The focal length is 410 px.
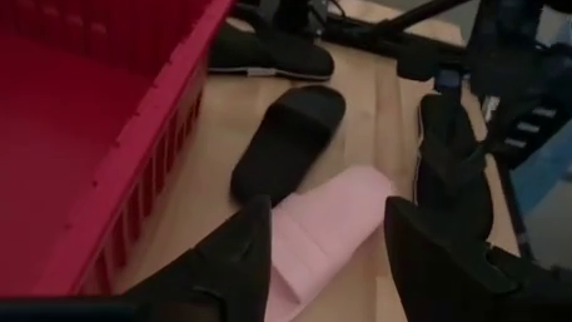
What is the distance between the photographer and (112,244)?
0.330 meters

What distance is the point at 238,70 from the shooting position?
24.86 inches

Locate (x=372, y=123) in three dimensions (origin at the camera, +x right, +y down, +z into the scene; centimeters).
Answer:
(13.5, -5.9, 63.0)

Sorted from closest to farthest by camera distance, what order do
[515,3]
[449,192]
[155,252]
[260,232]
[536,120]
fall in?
1. [260,232]
2. [515,3]
3. [155,252]
4. [449,192]
5. [536,120]

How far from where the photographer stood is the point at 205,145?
0.540 m

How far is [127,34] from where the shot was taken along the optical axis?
532mm

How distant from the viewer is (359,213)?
19.06 inches

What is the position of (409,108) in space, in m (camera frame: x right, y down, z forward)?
(0.208, -0.088, 0.672)

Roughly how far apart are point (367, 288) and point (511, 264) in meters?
0.415

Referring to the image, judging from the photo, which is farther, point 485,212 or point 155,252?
point 485,212

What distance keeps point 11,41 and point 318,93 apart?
1.432ft

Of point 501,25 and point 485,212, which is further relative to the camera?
point 485,212

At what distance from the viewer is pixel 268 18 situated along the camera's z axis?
27.89 inches

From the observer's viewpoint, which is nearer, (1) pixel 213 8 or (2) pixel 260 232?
(2) pixel 260 232

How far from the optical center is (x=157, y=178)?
1.430ft

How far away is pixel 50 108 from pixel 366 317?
1.492 feet

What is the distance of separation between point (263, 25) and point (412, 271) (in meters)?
0.674

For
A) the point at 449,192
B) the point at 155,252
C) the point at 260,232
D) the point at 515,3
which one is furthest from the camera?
the point at 449,192

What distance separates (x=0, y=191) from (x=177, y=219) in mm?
186

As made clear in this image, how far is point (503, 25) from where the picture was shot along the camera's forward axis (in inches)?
14.20

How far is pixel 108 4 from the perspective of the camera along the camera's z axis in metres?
0.504

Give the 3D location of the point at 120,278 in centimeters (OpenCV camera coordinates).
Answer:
(-16.6, 11.8, 41.2)

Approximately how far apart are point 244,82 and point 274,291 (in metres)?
0.332
